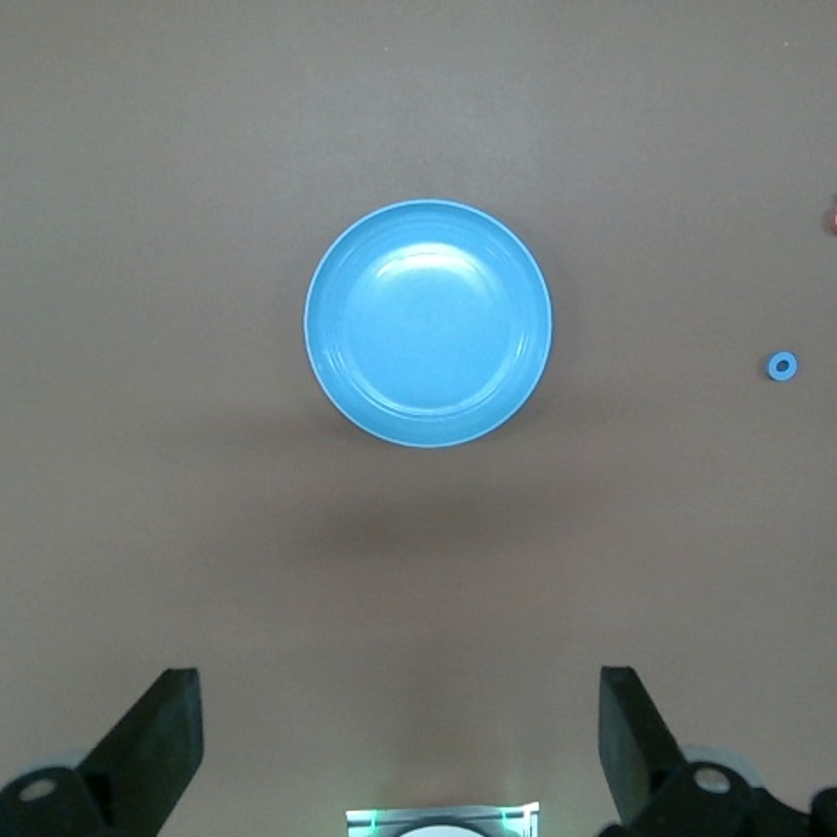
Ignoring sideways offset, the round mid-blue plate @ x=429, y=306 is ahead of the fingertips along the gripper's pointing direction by 15.8 in.
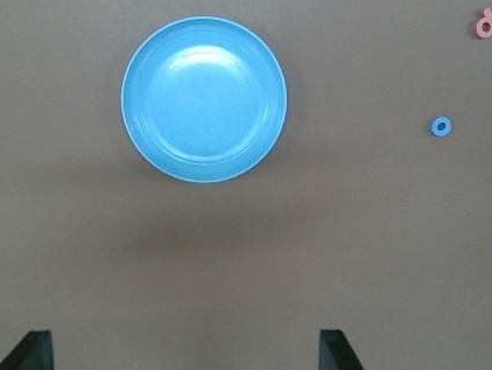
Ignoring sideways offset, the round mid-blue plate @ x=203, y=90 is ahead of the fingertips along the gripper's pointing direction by 15.8 in.
